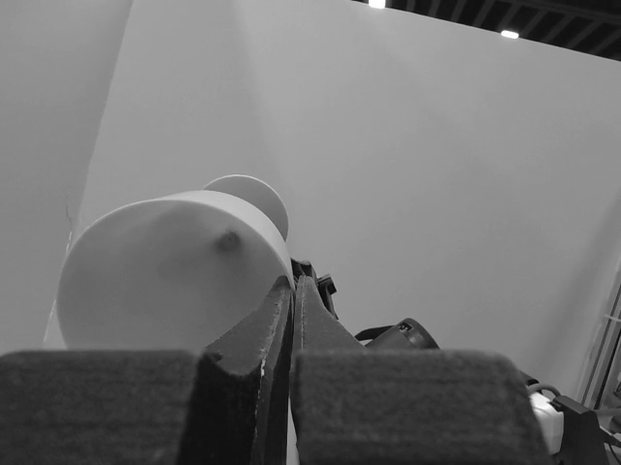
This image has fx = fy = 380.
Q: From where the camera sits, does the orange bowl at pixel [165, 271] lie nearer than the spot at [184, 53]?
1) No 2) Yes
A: 2
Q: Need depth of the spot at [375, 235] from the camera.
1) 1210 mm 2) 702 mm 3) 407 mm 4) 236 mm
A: 2
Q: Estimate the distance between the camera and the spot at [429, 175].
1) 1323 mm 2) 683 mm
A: 2
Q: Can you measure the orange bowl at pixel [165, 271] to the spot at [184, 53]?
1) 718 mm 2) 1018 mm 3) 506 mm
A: 1
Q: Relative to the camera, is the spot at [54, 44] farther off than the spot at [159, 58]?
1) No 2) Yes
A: 1
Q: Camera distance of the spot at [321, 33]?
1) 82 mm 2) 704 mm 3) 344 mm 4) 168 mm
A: 2
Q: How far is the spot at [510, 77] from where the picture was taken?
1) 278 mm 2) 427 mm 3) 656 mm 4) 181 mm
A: 3
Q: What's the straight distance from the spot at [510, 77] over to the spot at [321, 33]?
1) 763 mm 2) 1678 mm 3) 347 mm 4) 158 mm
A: 3
